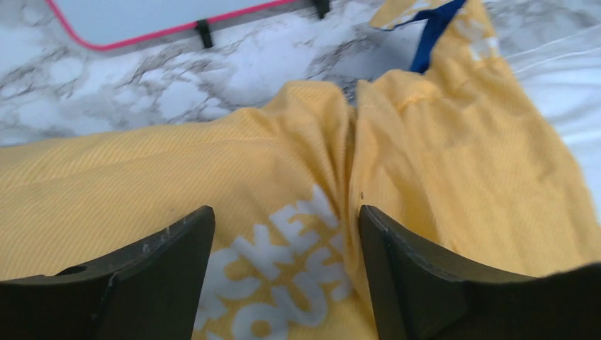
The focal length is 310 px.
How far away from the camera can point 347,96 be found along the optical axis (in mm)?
406

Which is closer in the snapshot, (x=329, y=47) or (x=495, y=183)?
(x=495, y=183)

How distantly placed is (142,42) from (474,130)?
364 mm

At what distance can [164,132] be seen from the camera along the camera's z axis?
178 millimetres

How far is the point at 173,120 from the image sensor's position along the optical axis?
36.3 centimetres

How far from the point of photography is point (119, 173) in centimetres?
16.4

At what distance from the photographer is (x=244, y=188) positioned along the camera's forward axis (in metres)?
0.17

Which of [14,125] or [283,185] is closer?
[283,185]

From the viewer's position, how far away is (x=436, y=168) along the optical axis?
0.600 ft

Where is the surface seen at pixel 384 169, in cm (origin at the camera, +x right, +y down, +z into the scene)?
(4.6, -0.2, 17.5)

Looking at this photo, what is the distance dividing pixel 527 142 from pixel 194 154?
7.82 inches

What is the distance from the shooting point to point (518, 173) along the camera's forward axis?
0.596 feet

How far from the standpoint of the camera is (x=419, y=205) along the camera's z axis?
166 millimetres

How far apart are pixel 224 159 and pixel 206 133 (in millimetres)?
21

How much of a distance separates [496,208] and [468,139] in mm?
44

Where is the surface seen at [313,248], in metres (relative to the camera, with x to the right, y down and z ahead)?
(0.005, 0.039, 0.161)

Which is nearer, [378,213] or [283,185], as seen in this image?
[378,213]

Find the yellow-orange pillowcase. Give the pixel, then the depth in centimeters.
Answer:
(142, 178), 16.4 centimeters
